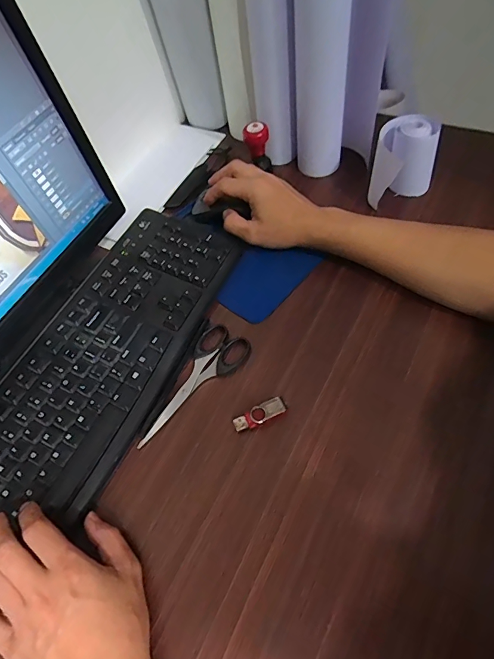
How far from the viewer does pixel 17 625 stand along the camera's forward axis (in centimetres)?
29.3

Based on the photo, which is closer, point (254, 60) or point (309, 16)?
point (309, 16)

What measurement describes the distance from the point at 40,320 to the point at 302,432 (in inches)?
13.58

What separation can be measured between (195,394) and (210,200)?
0.26 meters

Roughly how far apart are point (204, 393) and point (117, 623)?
203mm

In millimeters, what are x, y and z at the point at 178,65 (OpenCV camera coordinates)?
(-101, -392, 620)

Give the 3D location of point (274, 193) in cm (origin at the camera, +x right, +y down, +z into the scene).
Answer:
(3.2, -15.8, 48.6)

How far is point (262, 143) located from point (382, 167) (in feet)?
0.53

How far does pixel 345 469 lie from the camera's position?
387mm

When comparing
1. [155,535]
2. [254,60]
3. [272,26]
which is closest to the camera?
[155,535]

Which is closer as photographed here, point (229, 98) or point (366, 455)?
point (366, 455)

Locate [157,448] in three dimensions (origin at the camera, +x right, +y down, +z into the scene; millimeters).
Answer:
(-87, 116, 408)

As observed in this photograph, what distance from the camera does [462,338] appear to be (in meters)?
0.44

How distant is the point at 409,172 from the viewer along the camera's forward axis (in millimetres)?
532

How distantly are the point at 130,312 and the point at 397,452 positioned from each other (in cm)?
31.4

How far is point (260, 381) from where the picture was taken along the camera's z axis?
43.7cm

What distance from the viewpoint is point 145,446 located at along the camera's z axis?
1.345ft

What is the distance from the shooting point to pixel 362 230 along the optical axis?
46.2 centimetres

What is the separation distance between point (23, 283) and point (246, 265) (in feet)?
0.80

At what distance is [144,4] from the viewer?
0.55 metres

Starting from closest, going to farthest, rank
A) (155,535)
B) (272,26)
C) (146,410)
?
(155,535), (146,410), (272,26)

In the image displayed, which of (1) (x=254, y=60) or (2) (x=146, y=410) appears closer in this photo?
(2) (x=146, y=410)

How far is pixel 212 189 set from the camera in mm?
523
